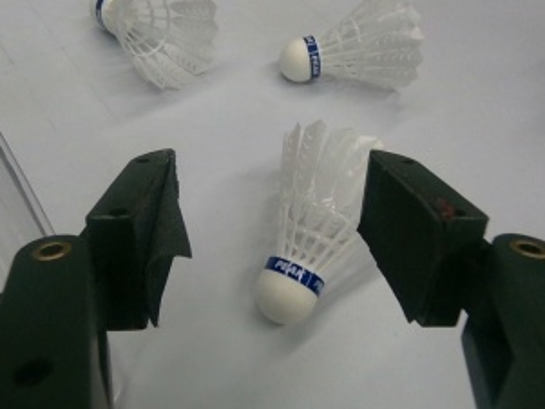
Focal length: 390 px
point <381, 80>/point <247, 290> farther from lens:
Point <381, 80>
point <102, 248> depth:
3 inches
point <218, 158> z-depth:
8 inches
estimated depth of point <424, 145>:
10 inches
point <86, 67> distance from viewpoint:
9 inches
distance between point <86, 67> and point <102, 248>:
8 inches
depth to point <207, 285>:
7 inches
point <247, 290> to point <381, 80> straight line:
6 inches
